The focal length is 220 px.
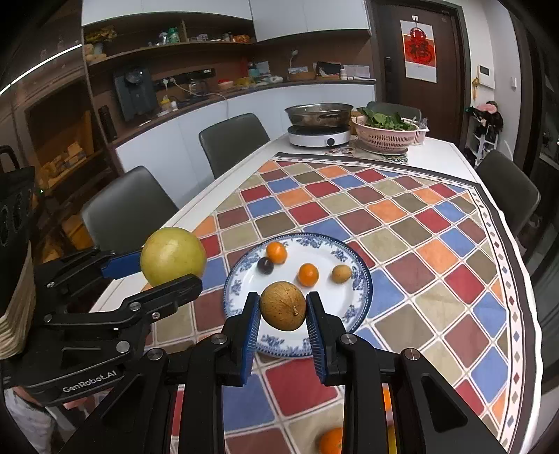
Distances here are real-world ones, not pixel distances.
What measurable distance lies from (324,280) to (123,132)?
4.624 ft

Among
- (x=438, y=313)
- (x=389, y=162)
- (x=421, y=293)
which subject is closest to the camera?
(x=438, y=313)

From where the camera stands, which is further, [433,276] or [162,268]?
[433,276]

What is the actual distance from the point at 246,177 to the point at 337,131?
37.2 cm

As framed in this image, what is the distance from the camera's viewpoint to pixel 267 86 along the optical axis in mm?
1548

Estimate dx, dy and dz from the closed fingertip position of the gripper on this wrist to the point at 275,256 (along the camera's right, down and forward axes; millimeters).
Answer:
(-12, -11, 215)

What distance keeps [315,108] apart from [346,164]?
37.4 centimetres

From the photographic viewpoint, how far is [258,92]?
4.731 feet

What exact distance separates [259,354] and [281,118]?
2045mm

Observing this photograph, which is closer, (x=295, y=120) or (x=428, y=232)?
(x=428, y=232)

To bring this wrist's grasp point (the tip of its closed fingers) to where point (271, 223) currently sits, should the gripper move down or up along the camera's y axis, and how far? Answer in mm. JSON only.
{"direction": "up", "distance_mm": 72}

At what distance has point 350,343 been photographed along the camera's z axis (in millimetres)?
74

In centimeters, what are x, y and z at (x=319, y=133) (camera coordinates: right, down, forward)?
(13.0, -38.0, 69.1)

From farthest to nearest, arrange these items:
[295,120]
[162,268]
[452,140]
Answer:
[452,140]
[295,120]
[162,268]

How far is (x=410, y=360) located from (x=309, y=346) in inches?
7.80

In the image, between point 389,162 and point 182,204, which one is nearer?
point 389,162

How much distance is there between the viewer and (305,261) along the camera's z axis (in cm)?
35.2

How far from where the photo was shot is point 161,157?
913 mm

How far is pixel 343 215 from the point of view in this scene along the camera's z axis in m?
0.430

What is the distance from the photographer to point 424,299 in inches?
10.32

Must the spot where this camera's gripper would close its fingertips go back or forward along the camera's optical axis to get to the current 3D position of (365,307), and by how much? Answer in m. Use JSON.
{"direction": "forward", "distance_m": 0.131}

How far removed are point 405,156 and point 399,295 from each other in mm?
591

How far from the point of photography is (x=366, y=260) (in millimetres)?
337

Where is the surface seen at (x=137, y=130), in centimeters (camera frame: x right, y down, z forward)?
(-68.2, -51.6, 74.3)

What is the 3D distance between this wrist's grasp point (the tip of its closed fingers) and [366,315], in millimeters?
172

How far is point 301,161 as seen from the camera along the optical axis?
673 mm

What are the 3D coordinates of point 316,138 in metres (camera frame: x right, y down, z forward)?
(0.117, -0.361, 0.691)
